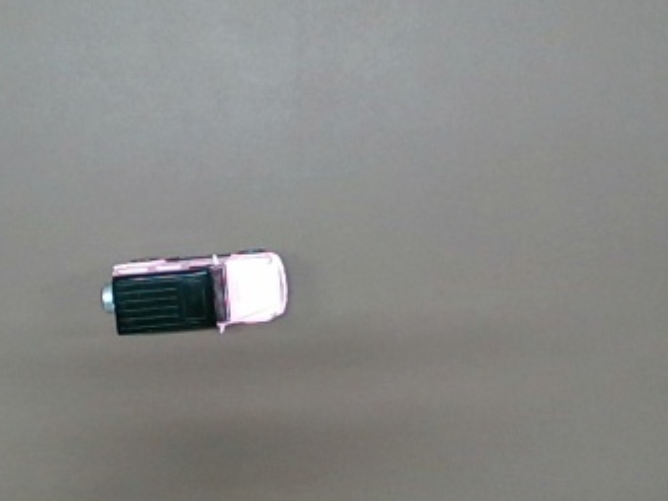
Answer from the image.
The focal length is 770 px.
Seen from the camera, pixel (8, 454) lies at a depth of 58 cm.
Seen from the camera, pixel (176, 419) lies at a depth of 59 cm.
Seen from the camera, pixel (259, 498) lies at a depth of 60 cm.
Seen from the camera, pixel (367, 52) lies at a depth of 57 cm.
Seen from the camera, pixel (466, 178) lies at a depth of 59 cm.
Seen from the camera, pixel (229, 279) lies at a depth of 55 cm.
